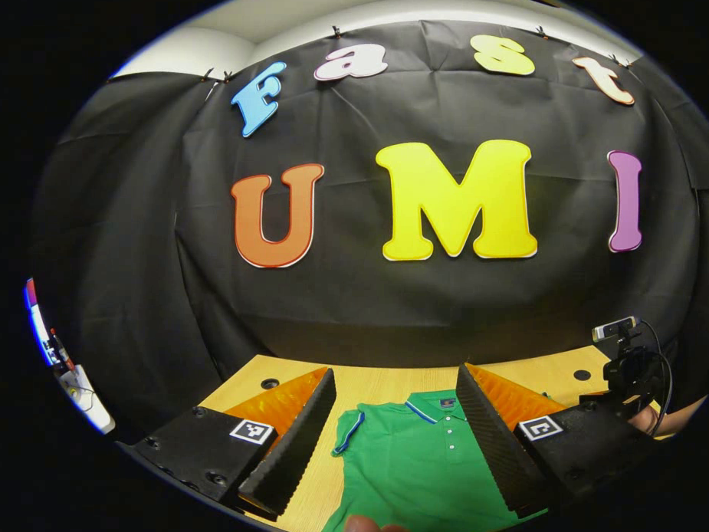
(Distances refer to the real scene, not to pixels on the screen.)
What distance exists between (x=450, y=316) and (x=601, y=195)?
0.49m

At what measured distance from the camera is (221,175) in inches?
25.08

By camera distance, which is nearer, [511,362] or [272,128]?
[511,362]

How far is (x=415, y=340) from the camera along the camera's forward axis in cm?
54.1

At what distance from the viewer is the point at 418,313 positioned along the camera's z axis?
1.705 feet

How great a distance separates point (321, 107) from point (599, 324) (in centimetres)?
102.6

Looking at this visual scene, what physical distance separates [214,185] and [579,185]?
3.222 feet

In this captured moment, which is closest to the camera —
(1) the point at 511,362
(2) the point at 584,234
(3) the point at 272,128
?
(2) the point at 584,234

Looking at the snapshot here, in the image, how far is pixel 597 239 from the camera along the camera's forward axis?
13.07 inches

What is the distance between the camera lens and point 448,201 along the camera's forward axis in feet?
1.53

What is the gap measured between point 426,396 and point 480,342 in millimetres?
197

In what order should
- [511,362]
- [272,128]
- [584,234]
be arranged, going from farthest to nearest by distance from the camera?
[272,128]
[511,362]
[584,234]

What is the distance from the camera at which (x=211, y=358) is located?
0.68 metres

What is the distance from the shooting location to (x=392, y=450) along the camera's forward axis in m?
0.31

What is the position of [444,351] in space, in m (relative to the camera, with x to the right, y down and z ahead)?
(0.211, 0.239, 0.534)

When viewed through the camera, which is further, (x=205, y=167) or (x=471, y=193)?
(x=205, y=167)

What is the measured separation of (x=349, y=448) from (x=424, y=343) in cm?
32.6

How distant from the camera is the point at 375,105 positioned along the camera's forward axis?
0.49 m

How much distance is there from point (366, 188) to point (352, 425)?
570 millimetres

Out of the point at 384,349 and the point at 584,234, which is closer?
the point at 584,234

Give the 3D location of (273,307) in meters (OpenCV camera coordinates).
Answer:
(-0.224, 0.123, 0.633)

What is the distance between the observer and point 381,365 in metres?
0.59

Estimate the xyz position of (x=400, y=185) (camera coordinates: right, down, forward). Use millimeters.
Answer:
(94, -197, 496)
